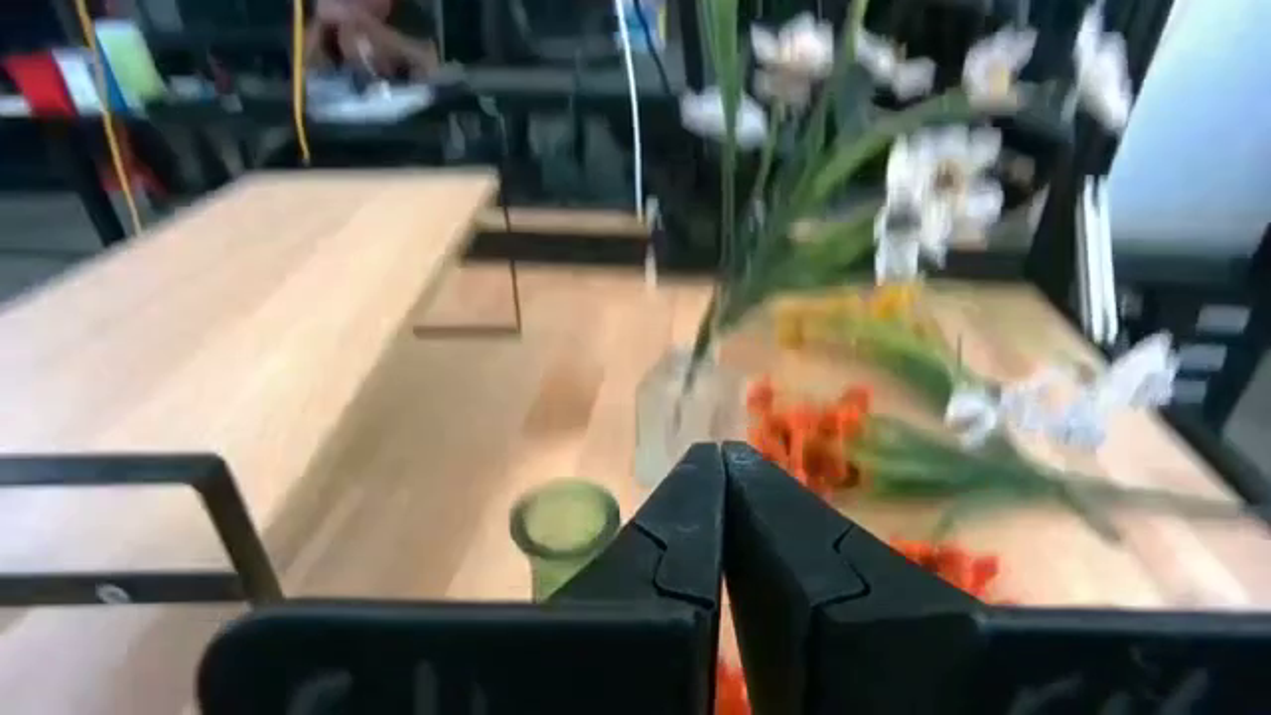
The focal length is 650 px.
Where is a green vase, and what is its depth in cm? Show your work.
Location: (566, 513)
Opposite edges: (527, 555), (603, 488)
Apparent span = √((603 - 527)² + (555 - 488)²) = 101 px
Real span ≈ 3.6 cm
Depth = focal length × real span / apparent span = 650 × 3.6 / 101 = 23.2 cm
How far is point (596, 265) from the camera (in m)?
0.724
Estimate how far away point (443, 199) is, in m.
0.452
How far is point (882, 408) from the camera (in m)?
0.487
